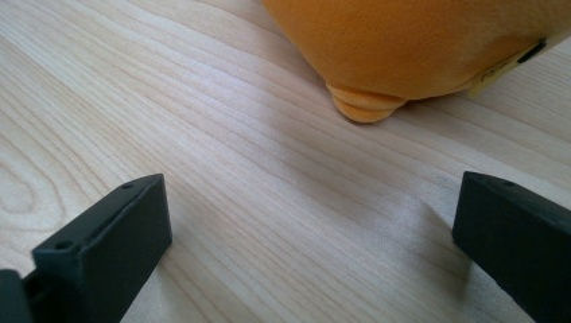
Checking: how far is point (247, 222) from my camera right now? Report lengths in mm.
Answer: The depth is 101 millimetres.
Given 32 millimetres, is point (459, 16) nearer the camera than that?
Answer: No.
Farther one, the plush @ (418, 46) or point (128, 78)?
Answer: Point (128, 78) is deeper.
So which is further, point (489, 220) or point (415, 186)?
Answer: Point (415, 186), by depth.
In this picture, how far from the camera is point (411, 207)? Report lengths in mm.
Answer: 103 millimetres.
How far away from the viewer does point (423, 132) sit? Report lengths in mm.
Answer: Depth: 117 millimetres.
